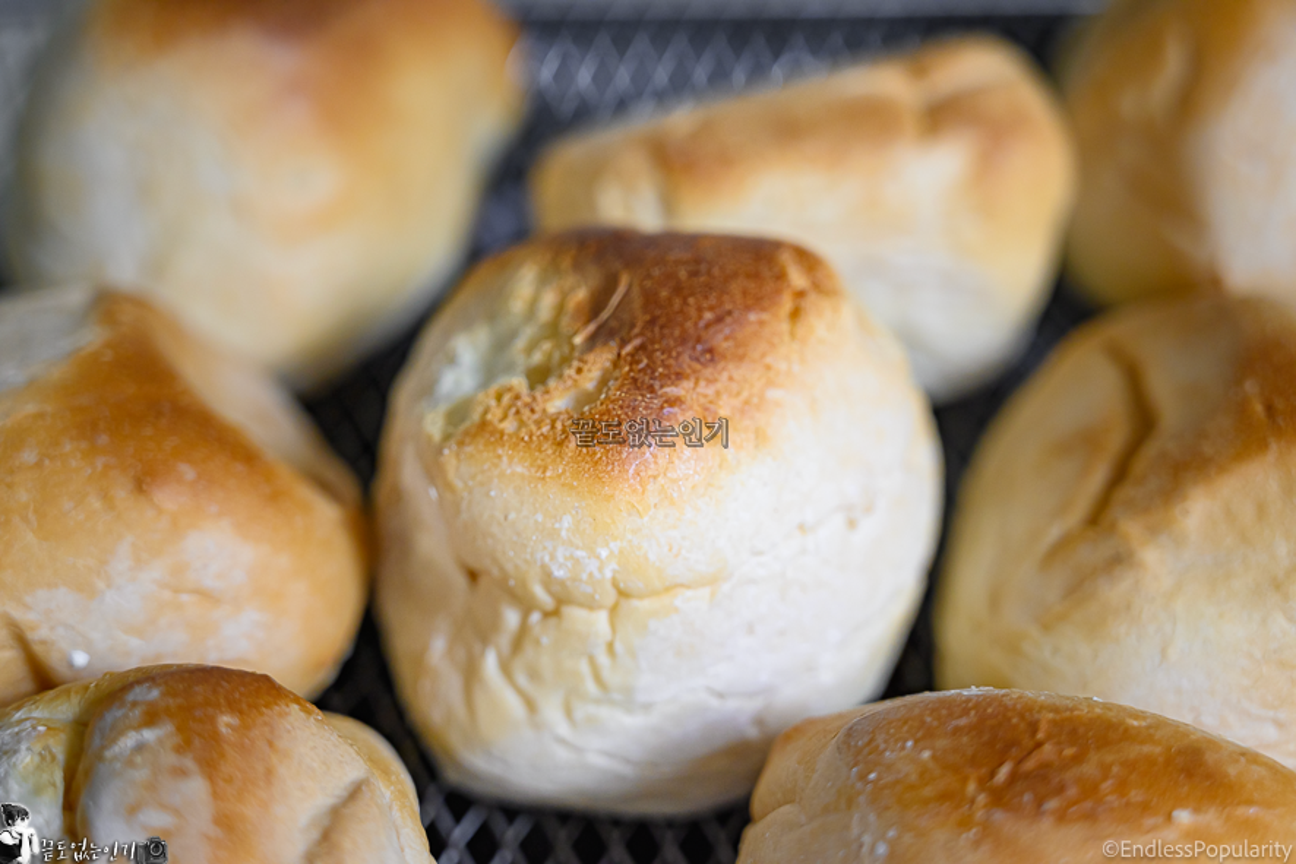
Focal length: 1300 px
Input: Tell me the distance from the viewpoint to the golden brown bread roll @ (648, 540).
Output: The golden brown bread roll @ (648, 540) sits about 5.5 in away.
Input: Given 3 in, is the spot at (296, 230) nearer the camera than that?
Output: no
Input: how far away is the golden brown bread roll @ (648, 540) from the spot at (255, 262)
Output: The distance is about 3.1 in.
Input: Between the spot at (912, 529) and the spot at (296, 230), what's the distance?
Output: Around 3.7 in, point to point.
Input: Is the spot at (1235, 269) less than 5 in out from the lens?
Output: no
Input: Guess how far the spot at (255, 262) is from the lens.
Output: Looks like 7.2 in.
